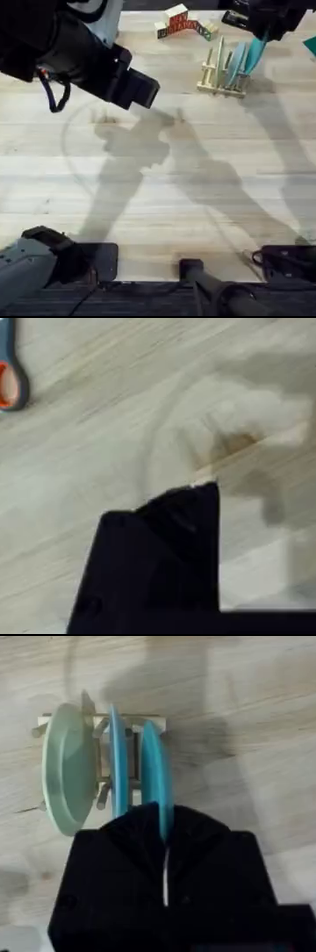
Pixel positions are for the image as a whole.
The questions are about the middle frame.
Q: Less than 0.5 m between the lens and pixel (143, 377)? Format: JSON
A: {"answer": true}
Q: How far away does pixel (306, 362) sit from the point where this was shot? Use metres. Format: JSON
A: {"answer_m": 0.360}
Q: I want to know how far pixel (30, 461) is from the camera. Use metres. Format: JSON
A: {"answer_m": 0.451}
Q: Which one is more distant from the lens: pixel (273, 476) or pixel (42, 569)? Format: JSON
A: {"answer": "pixel (42, 569)"}
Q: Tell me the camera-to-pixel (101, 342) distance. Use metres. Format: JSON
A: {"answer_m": 0.413}
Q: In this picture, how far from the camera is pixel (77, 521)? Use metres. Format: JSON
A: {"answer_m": 0.446}
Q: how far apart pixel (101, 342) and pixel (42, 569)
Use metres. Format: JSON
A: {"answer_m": 0.239}
